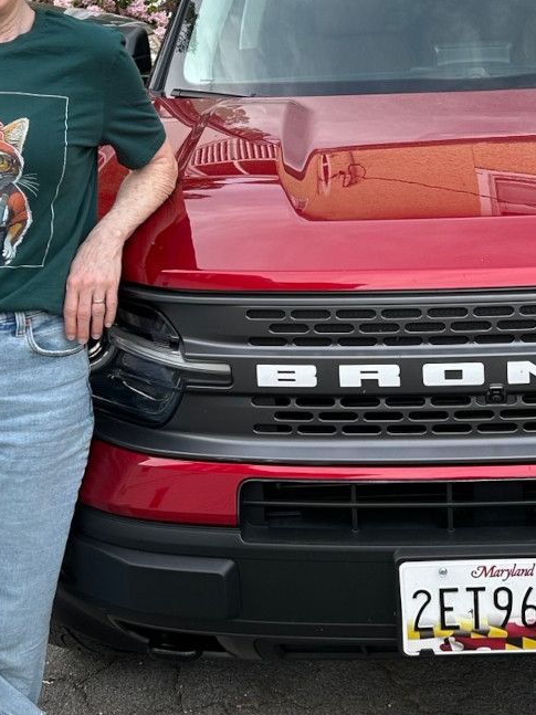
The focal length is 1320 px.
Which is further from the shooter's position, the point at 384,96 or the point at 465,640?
the point at 384,96

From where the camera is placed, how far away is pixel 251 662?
288 centimetres

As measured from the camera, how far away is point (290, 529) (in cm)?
228

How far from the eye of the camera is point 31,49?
7.37ft

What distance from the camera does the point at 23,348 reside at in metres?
2.25

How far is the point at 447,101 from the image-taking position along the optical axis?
2950 millimetres

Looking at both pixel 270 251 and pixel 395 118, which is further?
pixel 395 118

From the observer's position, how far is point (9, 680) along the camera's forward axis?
247cm

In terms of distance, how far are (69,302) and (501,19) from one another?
159 centimetres

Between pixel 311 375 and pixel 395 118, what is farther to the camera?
pixel 395 118

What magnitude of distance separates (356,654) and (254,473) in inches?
14.6

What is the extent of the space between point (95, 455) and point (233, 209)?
502 millimetres

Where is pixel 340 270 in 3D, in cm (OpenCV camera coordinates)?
(12, -15, 219)

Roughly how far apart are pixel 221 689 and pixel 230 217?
1.21m

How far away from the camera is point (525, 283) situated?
2.12 metres

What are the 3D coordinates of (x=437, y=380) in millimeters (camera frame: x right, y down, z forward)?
(279, 38, 2173)

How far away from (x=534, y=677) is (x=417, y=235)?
1.26m

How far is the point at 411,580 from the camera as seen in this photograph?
7.19 feet

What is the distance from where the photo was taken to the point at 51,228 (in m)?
2.25

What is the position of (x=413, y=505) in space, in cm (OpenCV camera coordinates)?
(24, 25, 222)

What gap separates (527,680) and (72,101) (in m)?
1.65
